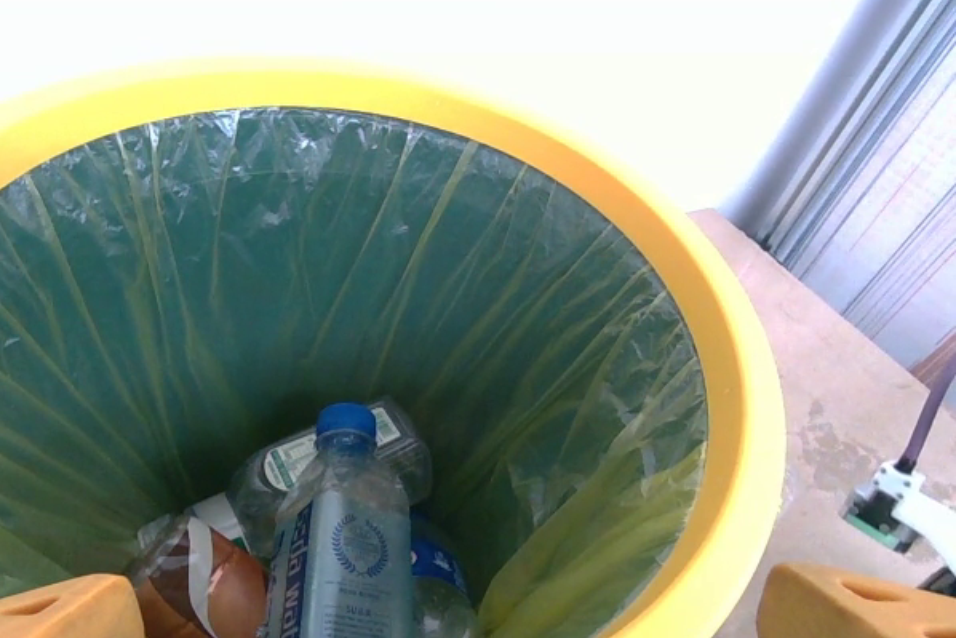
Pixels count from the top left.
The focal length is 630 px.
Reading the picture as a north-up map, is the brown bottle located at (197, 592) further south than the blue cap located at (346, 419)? Yes.
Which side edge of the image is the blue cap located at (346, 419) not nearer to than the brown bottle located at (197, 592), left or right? Left.
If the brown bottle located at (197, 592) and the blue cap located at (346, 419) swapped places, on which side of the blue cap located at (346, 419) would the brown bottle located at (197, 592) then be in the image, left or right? Right.
